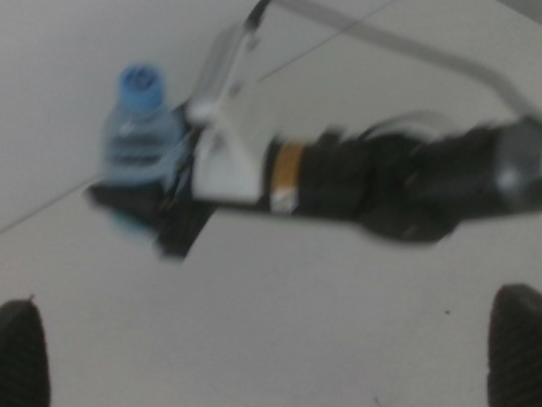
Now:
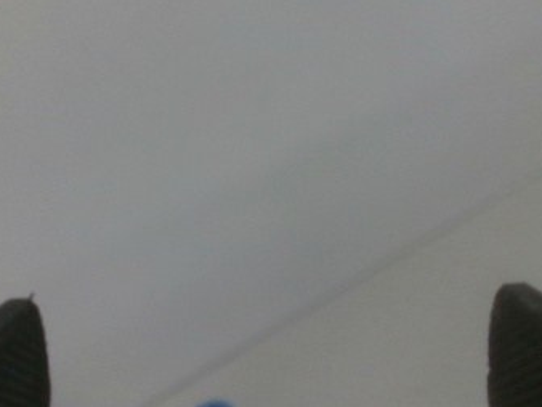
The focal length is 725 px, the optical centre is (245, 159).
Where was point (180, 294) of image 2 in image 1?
[75, 121]
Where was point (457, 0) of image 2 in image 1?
out of view
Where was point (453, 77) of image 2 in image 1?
out of view
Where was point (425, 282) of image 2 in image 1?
[301, 106]
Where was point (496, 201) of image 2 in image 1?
[367, 29]
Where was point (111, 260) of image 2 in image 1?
[6, 92]
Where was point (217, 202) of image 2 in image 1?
[106, 36]
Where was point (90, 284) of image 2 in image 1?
out of view
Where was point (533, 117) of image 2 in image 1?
out of view
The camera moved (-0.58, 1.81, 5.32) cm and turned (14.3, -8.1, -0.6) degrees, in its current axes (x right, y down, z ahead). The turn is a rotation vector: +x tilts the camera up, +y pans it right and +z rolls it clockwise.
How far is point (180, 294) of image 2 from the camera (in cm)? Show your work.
Match in image 1: (75, 121)
Lens distortion: small
Without the rotation = (75, 121) rotated by (-14.3, 8.1, 0.6) degrees = (178, 302)
Shift in y = 302 − 294 = 8 px, too small to triangulate
Estimated depth ≈ 65.6 cm
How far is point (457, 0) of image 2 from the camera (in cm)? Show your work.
Match in image 1: out of view, so can't triangulate
Estimated depth ≈ 68.3 cm
